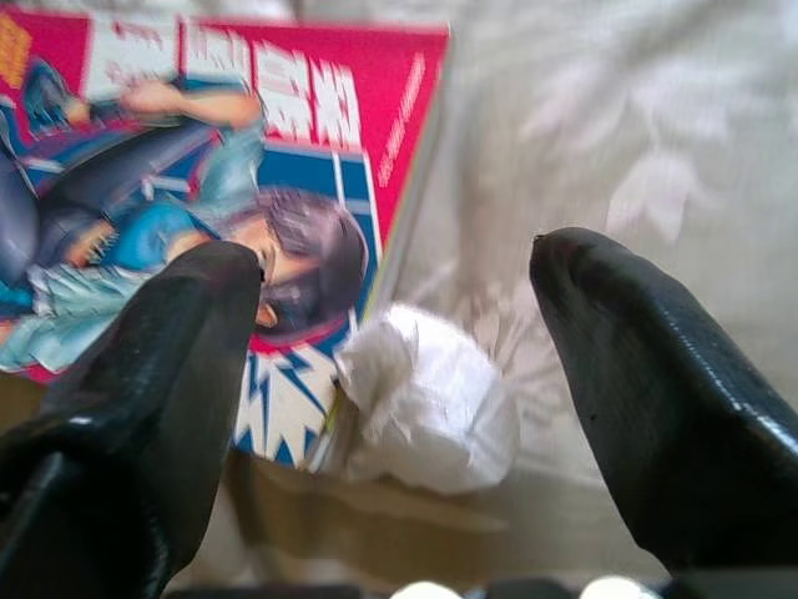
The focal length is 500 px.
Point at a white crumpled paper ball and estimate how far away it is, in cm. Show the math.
Pixel: (430, 401)
Opposite edges: (340, 386), (516, 413)
Apparent size = sqrt((516 - 340)**2 + (413 - 386)**2) = 178 px
Real size ~ 4.6 cm
Distance = focal length * real size / apparent size = 500 * 4.6 / 178 = 12.9 cm
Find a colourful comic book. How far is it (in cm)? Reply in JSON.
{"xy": [187, 187], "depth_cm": 17.4}
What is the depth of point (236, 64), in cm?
18.7
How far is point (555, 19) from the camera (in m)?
0.18
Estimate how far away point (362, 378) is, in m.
0.13
